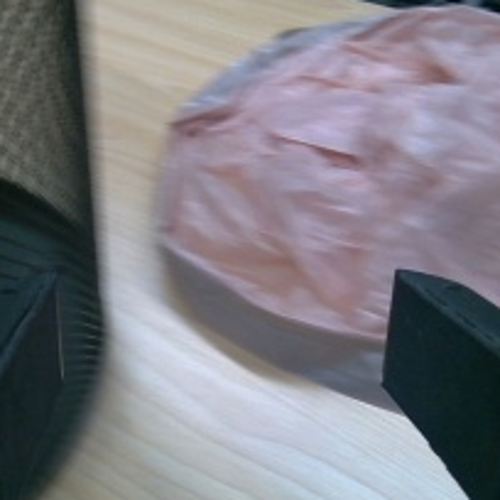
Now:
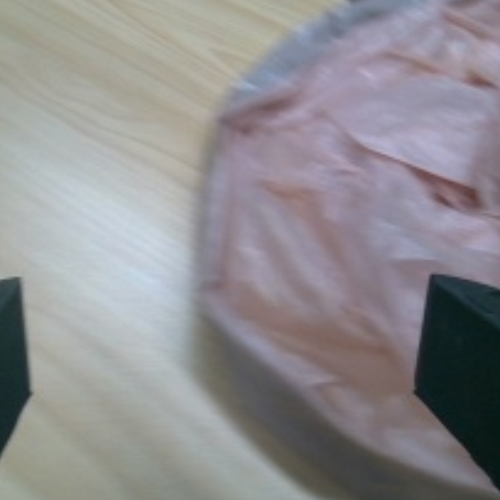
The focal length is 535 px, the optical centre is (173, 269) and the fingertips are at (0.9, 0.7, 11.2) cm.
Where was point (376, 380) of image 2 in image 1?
[284, 282]
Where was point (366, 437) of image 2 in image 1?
[276, 311]
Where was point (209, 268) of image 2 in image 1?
[163, 217]
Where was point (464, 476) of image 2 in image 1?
[345, 328]
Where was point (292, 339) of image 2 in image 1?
[226, 264]
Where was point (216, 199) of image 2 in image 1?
[168, 175]
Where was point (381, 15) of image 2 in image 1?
[296, 50]
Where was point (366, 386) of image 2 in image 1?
[277, 287]
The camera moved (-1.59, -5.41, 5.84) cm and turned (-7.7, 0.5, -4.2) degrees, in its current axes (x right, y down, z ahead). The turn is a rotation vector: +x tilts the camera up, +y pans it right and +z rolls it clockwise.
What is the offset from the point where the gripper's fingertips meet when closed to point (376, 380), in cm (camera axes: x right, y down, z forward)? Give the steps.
Same point in image 1: (284, 282)
Lens distortion: small
With the camera's turn undone = (284, 282) rotated by (7.7, -0.5, 4.2) degrees = (281, 218)
Parallax in y = 218 - 380 = -162 px
Pixels from centre = 218 - 269 = -51 px
Depth = (focal length * move down - pixels from centre * move ahead) / parallax = (535 * (-5.41) - (-51) * 5.84) / (-162) = (-2894.35 - (-297.84)) / (-162) = -2596.51 / (-162) = 16.0 cm
Right of the camera = (x - centre x) * depth / focal length = (376 - 173) * 16.0 / 535 = 6.1 cm
Down from the camera = (y - centre y) * depth / focal length = (380 - 269) * 16.0 / 535 = 3.3 cm
Offset = (right, down, depth) - fingertips = (6.1, 3.3, 16.0) - (0.9, 0.7, 11.2) = (5.2, 2.6, 4.8) cm
Between the fingers? no
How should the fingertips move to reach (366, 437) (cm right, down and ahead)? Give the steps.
Same point in image 1: (276, 311)
Lens distortion: small
With the camera's turn undone = (276, 311) rotated by (7.7, -0.5, 4.2) degrees = (270, 246)
Parallax in y = 246 - 437 = -191 px
Pixels from centre = 246 - 269 = -23 px
Depth = (focal length * move down - pixels from centre * move ahead) / parallax = (535 * (-5.41) - (-23) * 5.84) / (-191) = (-2894.35 - (-134.32)) / (-191) = -2760.03 / (-191) = 14.5 cm
Right of the camera = (x - centre x) * depth / focal length = (366 - 173) * 14.5 / 535 = 5.2 cm
Down from the camera = (y - centre y) * depth / focal length = (437 - 269) * 14.5 / 535 = 4.6 cm
Offset = (right, down, depth) - fingertips = (5.2, 4.6, 14.5) - (0.9, 0.7, 11.2) = (4.3, 3.9, 3.3) cm
Between the fingers? no
